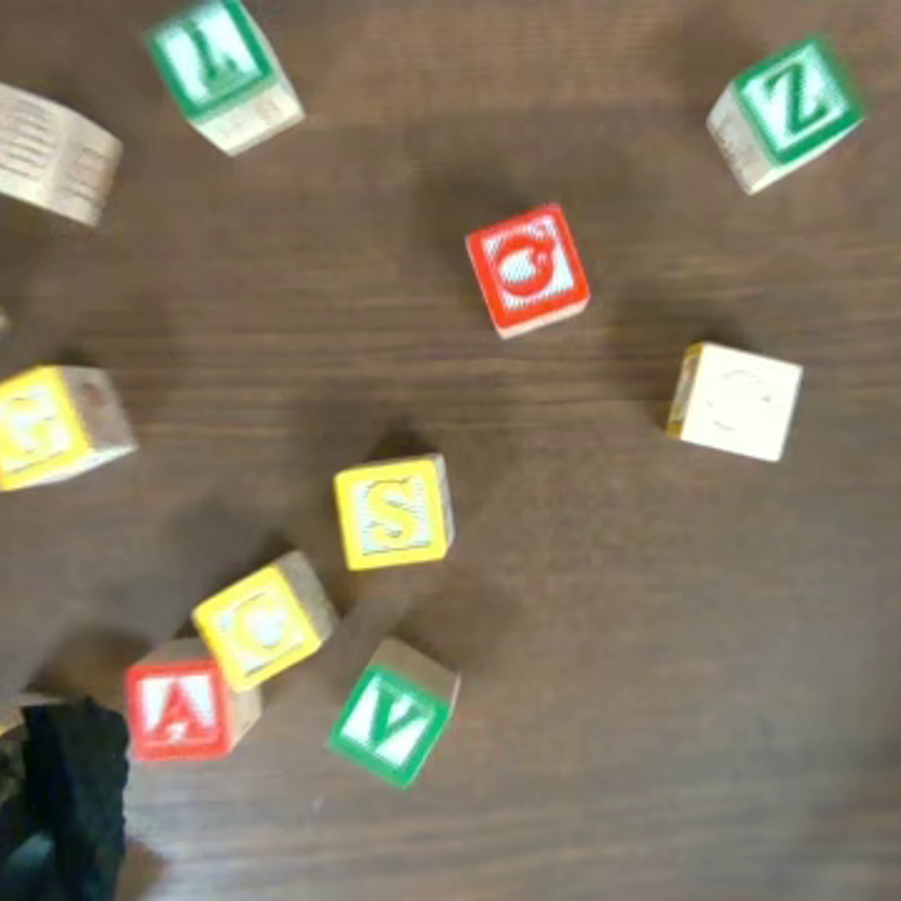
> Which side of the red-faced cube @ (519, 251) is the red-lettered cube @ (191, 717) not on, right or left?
right
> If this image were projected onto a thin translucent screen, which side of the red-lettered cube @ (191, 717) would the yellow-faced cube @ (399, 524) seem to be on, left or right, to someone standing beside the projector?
right
